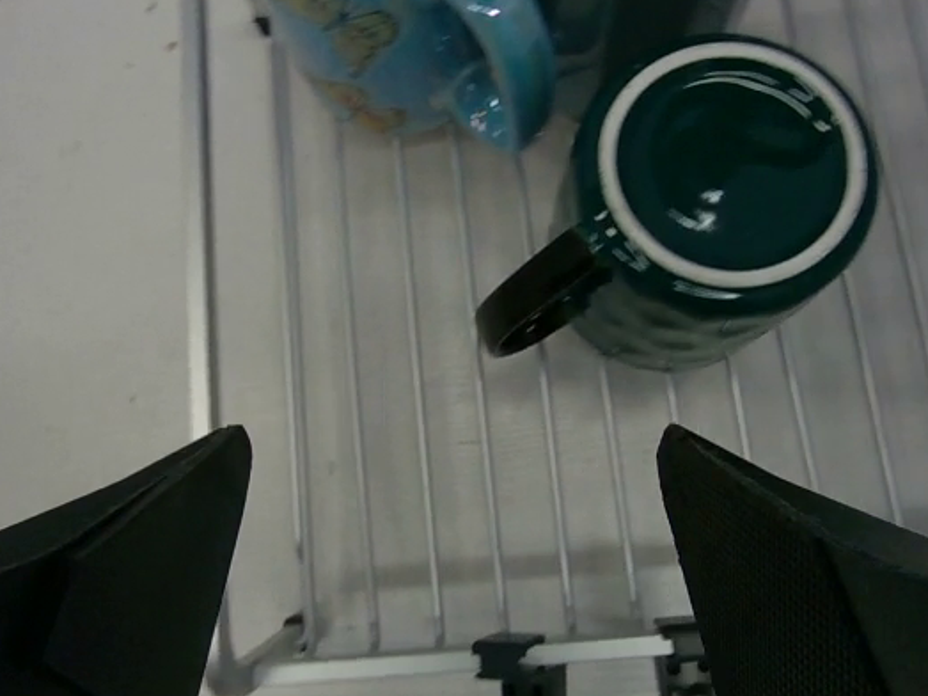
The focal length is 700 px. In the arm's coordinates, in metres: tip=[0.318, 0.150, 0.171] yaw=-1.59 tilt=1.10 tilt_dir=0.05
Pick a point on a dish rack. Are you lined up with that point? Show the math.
Dish rack: at (474, 494)
Where the gripper would land if lowered vertically: (501, 470)
Gap right in the image ≈ -0.012 m
Gap up in the image ≈ -0.010 m
Image right, in the arm's axes = (cos(yaw), sin(yaw)) = (cos(-1.59), sin(-1.59)) = (-0.019, -1.000)
Image up, in the arm's axes = (-sin(yaw), cos(yaw)) = (1.000, -0.019)
Move = gap right × image right + gap up × image up = -0.012 × (-0.019, -1.000) + (-0.010) × (1.000, -0.019) = (-0.010, 0.012) m
New position = tip + move = (0.318, 0.150) + (-0.010, 0.012) = (0.308, 0.162) m
Length of the move = √((-0.010)² + 0.012²) = 0.016 m
Lined up (within 0.02 m)? 0.016 < 0.02, so yes
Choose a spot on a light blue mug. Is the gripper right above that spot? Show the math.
Light blue mug: at (412, 27)
Where the gripper would land if lowered vertically: (501, 470)
Gap right in the image ≈ -0.018 m
Gap up in the image ≈ 0.131 m
Image right, in the arm's axes = (cos(yaw), sin(yaw)) = (cos(-1.59), sin(-1.59)) = (-0.019, -1.000)
Image up, in the arm's axes = (-sin(yaw), cos(yaw)) = (1.000, -0.019)
Move = gap right × image right + gap up × image up = -0.018 × (-0.019, -1.000) + 0.131 × (1.000, -0.019) = (0.131, 0.016) m
New position = tip + move = (0.318, 0.150) + (0.131, 0.016) = (0.449, 0.166) m
Length of the move = √(0.131² + 0.016²) = 0.132 m
Lined up (within 0.02 m)? 0.132 ≥ 0.02, so no
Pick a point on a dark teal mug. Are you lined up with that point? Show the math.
Dark teal mug: at (715, 201)
Where the gripper would land if lowered vertically: (501, 470)
Gap right in the image ≈ 0.066 m
Gap up in the image ≈ 0.064 m
Image right, in the arm's axes = (cos(yaw), sin(yaw)) = (cos(-1.59), sin(-1.59)) = (-0.019, -1.000)
Image up, in the arm's axes = (-sin(yaw), cos(yaw)) = (1.000, -0.019)
Move = gap right × image right + gap up × image up = 0.066 × (-0.019, -1.000) + 0.064 × (1.000, -0.019) = (0.063, -0.067) m
New position = tip + move = (0.318, 0.150) + (0.063, -0.067) = (0.381, 0.083) m
Length of the move = √(0.063² + (-0.067)²) = 0.092 m
Lined up (within 0.02 m)? 0.092 ≥ 0.02, so no
